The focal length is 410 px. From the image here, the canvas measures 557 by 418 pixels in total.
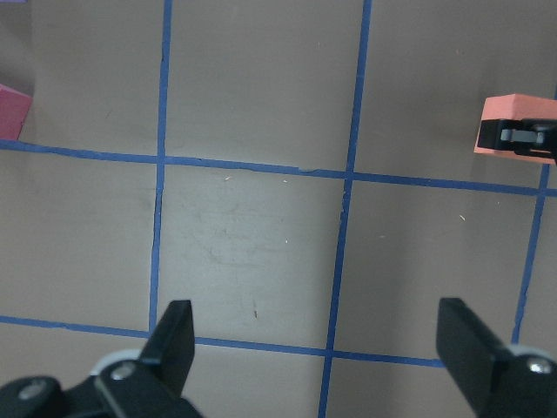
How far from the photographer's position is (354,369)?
1.786 feet

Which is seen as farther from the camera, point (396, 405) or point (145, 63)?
point (396, 405)

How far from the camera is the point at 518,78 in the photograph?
0.488m

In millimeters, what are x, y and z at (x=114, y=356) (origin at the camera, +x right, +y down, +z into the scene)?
(-233, 203, 554)

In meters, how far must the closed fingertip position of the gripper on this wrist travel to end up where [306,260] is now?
0.369

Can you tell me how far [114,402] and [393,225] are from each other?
46.3cm

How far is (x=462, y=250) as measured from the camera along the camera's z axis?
0.518m

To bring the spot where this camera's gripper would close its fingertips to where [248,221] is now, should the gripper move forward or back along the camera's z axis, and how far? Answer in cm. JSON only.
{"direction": "forward", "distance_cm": 36.3}

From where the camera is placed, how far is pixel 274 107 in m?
0.502

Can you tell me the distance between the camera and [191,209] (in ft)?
1.716

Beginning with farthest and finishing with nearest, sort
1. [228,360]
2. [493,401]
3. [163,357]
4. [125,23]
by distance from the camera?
1. [228,360]
2. [125,23]
3. [163,357]
4. [493,401]

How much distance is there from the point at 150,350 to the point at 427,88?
472 mm

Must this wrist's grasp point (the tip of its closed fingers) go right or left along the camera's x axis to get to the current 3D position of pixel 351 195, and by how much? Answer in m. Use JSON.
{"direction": "right", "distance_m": 0.071}

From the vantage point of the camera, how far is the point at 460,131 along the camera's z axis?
498 millimetres

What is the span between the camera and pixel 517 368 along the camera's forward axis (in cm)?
9.8

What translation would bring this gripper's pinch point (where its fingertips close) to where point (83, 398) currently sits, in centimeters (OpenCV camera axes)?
(-6.0, 0.7, -6.2)

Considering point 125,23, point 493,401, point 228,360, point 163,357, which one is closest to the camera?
point 493,401

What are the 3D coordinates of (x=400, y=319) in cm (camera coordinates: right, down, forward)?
(15.1, 14.6, 53.3)

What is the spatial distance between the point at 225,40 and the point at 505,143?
13.07 inches

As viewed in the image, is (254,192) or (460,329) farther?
(254,192)

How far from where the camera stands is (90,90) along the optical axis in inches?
19.98

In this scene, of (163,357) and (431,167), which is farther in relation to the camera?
(431,167)

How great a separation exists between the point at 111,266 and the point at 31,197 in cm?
13.6

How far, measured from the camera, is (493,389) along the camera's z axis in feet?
0.271

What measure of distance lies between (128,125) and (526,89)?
49.1 centimetres

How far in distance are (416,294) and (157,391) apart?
48.6 cm

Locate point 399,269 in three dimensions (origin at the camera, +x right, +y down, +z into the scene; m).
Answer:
(0.147, 0.079, 0.524)
